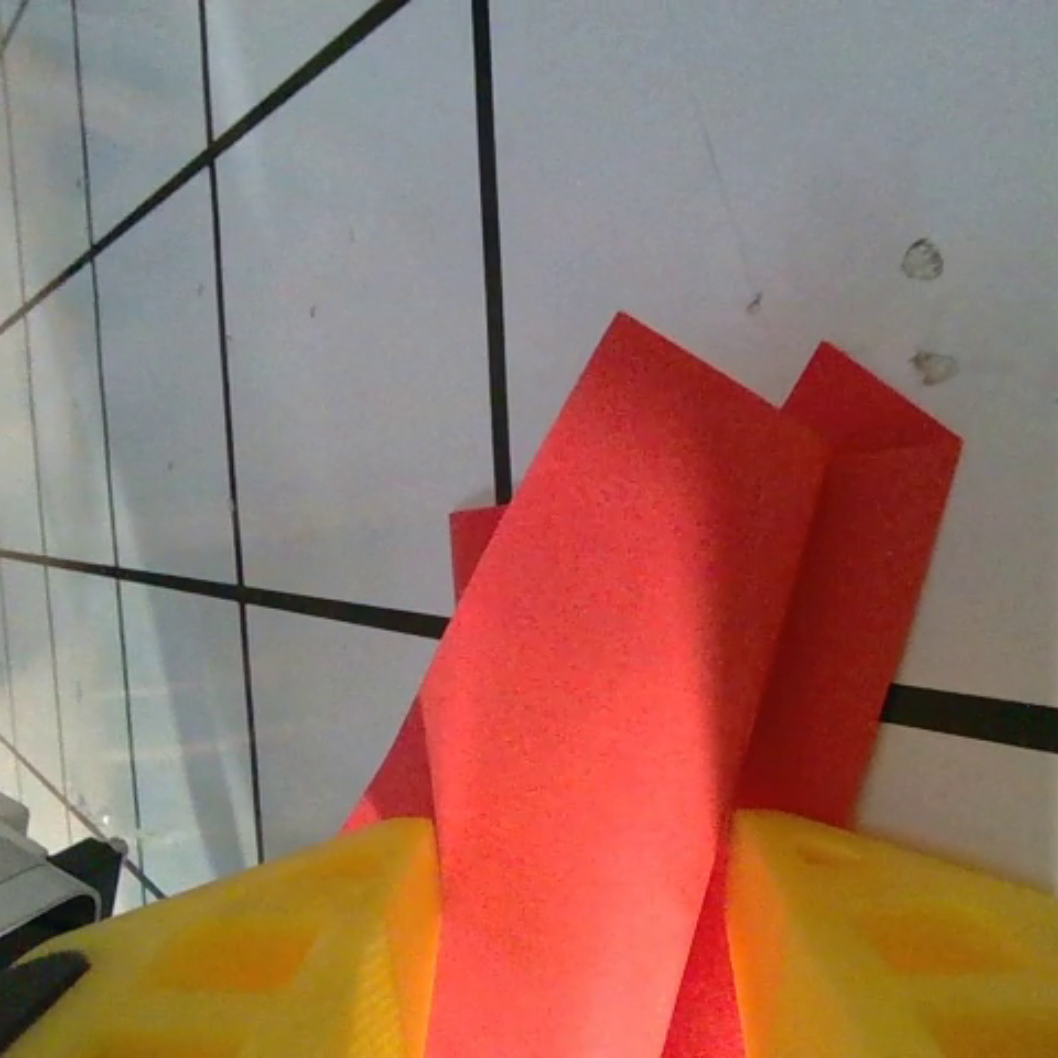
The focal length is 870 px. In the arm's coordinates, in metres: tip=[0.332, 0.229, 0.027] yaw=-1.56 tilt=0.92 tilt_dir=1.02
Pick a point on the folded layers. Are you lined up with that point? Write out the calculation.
Folded layers: pixel (649, 640)
Going straight down, the gripper lands at: (578, 859)
Offset right in the image: about 0.010 m
Offset up in the image: about 0.025 m
Image right, in the arm's axes = (cos(yaw), sin(yaw)) = (cos(-1.56), sin(-1.56)) = (0.011, -1.000)
Image up, in the arm's axes = (-sin(yaw), cos(yaw)) = (1.000, 0.011)
Move = offset right * image right + offset up * image up = 0.010 * (0.011, -1.000) + 0.025 * (1.000, 0.011) = (0.025, -0.010) m
Goal = tip + move = (0.332, 0.229) + (0.025, -0.010) = (0.357, 0.219) m
Distance to move = sqrt(0.025^2 + (-0.010)^2) = 0.027 m
Lined up (within 0.02 m)? 0.027 >= 0.02, so no
